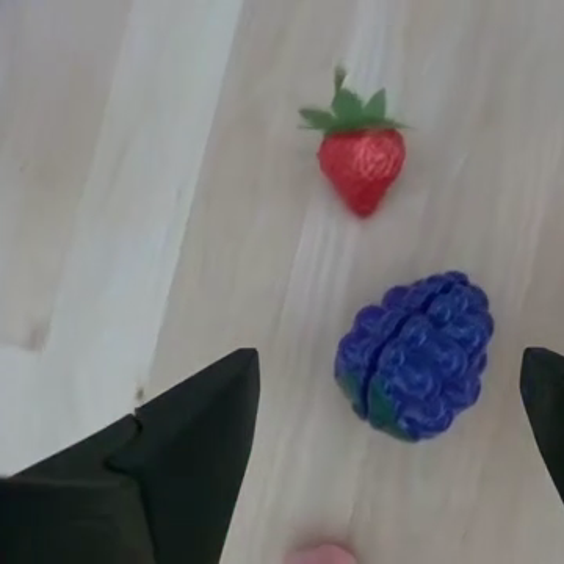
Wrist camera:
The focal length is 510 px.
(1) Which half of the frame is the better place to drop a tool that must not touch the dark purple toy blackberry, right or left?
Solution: left
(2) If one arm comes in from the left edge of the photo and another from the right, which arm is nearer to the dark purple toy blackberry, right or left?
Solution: right
